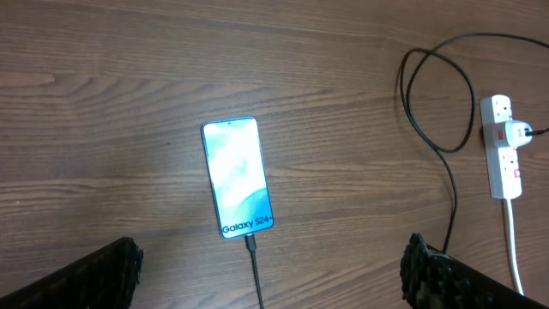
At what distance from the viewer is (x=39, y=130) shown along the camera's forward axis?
1.034 ft

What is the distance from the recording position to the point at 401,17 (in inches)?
20.27

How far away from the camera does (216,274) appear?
0.369 metres

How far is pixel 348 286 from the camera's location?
436mm

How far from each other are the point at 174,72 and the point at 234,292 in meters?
0.306

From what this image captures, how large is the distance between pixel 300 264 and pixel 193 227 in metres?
0.166

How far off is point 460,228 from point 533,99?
37.3cm

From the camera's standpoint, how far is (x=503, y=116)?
0.553m

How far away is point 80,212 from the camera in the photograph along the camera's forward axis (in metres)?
0.323

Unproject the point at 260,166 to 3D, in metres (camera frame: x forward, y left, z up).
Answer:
(0.391, 0.021, -0.015)

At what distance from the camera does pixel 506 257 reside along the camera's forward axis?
22.21 inches

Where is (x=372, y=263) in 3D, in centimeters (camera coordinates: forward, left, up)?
(45.4, -15.9, -17.7)

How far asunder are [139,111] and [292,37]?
0.249 metres

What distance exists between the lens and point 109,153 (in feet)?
1.107

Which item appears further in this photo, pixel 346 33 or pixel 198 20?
pixel 346 33

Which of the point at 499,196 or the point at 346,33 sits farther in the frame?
the point at 499,196

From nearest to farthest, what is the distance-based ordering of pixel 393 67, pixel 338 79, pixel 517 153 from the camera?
pixel 338 79 → pixel 393 67 → pixel 517 153

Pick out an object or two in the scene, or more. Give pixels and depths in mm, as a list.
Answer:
- white adapter (517, 133): 515 mm
- white socket (503, 142): 521 mm
